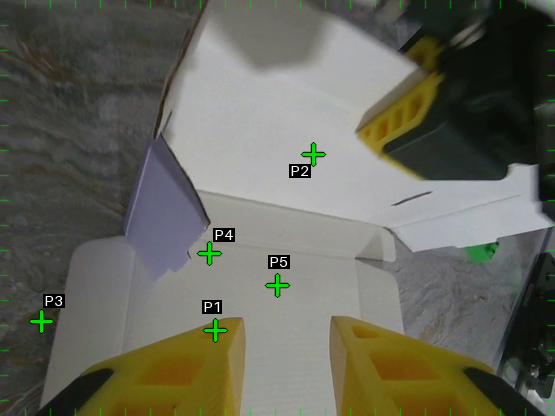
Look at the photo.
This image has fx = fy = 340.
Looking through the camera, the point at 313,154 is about 8 in away.
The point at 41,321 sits 7 in from the camera.
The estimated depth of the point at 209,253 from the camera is 10 in.
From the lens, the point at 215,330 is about 3 in away.
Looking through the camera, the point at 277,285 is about 11 in away.
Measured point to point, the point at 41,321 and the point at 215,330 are 6 in apart.
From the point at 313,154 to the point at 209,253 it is 4 in.
